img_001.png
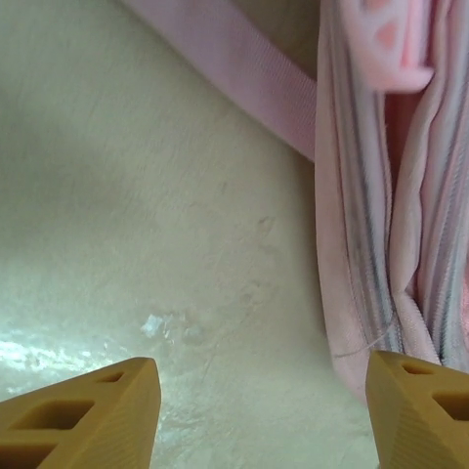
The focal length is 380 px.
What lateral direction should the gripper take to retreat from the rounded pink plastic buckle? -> Left
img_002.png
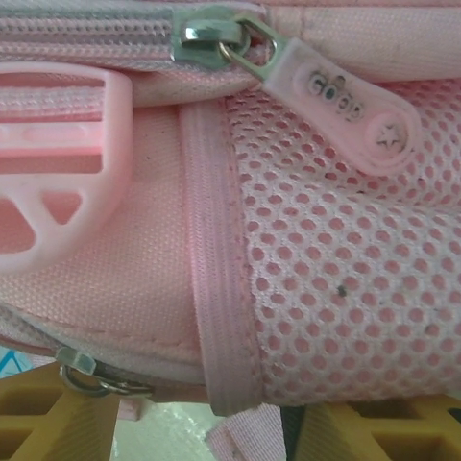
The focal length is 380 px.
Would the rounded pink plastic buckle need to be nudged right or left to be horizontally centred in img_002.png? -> Right
